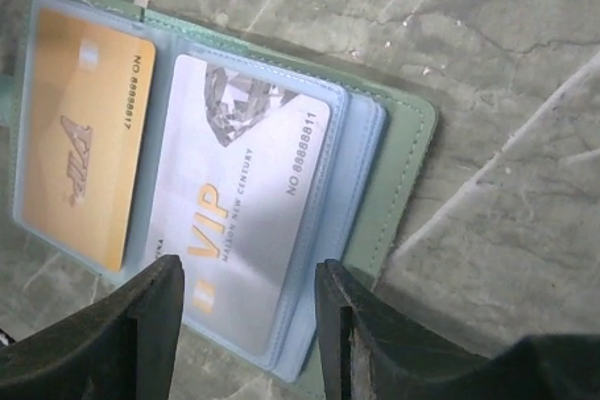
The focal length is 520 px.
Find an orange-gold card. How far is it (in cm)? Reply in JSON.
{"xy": [92, 69], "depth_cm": 17.9}
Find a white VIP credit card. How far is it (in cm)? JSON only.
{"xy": [241, 141], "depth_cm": 15.6}
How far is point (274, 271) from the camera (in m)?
0.164
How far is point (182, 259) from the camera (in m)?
0.178
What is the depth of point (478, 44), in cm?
13.0
